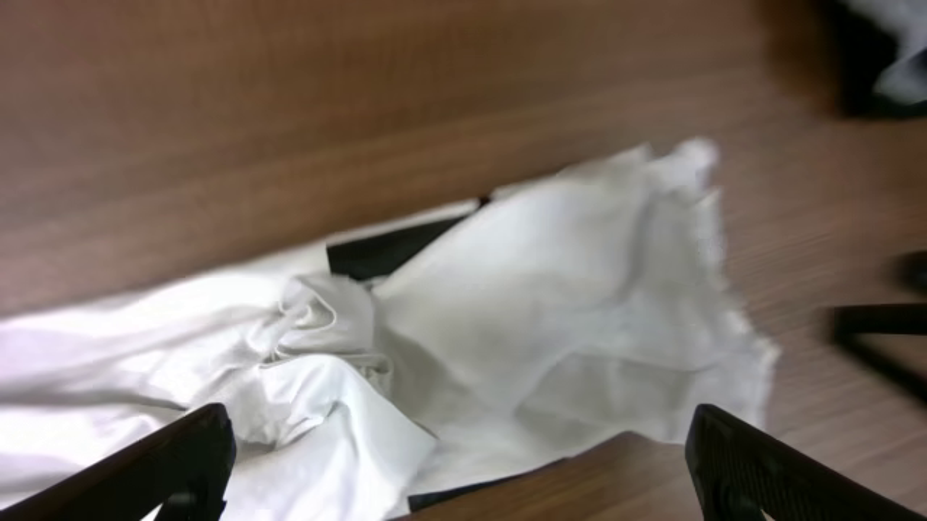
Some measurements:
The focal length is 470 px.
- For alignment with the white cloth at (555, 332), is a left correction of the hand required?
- No
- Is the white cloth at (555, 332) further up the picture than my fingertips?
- Yes
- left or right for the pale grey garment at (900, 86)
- Right
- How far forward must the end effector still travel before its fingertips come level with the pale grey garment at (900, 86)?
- 22.8 centimeters
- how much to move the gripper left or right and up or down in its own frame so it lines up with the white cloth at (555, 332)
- Right by 5.0 centimeters, then down by 7.3 centimeters
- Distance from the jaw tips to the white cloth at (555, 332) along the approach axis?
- 14.1 centimeters
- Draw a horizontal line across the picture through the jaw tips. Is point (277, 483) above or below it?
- Below
